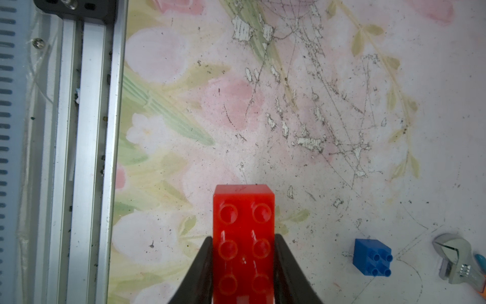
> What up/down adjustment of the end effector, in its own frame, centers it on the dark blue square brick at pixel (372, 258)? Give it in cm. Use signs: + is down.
+10.5
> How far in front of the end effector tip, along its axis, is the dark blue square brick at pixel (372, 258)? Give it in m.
0.062
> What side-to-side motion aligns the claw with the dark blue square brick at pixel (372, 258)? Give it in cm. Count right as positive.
+15.1
